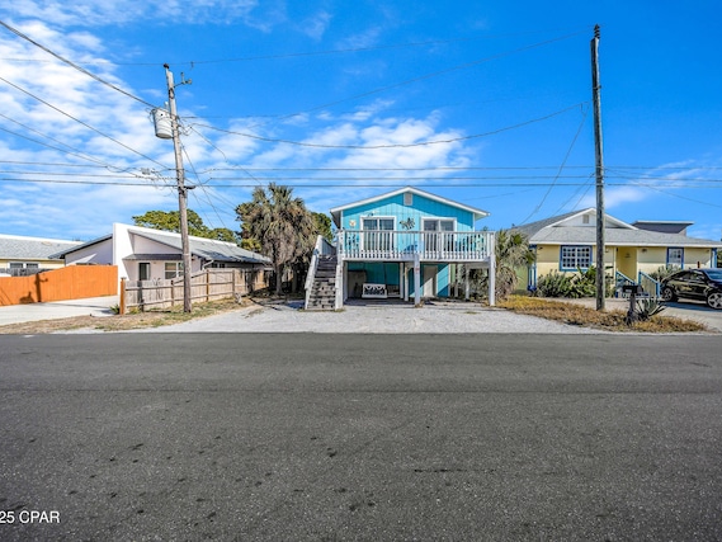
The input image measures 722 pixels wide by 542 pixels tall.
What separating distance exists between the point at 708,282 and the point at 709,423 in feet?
50.5

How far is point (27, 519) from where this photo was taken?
2.35m

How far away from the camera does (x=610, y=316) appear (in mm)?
11260

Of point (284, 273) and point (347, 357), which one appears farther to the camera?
point (284, 273)

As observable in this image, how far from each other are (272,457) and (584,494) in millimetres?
2300

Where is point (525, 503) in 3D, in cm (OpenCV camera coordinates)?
(107, 151, 240)

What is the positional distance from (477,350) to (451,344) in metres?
0.76

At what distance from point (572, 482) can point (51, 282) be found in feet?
84.2

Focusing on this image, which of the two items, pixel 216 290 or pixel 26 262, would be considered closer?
pixel 216 290

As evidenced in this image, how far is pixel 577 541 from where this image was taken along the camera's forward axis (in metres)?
2.04

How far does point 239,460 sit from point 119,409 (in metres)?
2.03

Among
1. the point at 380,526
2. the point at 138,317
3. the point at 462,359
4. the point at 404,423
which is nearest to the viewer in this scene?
the point at 380,526

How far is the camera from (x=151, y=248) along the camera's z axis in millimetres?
24849

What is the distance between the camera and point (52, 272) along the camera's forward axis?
20883 mm

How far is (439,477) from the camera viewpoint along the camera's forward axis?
2.72 meters

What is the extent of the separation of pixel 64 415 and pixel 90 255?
2603cm

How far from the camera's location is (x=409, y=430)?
3538mm

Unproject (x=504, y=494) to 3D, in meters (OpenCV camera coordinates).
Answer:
(0.97, 1.51, 2.50)

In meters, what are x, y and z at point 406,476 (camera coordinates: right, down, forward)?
(0.34, 1.51, 2.75)

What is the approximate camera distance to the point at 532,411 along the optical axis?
156 inches

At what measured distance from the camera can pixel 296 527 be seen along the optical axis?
7.24ft

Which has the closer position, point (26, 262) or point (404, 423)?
point (404, 423)

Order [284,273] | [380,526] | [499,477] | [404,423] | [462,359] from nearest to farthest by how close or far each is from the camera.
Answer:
[380,526]
[499,477]
[404,423]
[462,359]
[284,273]
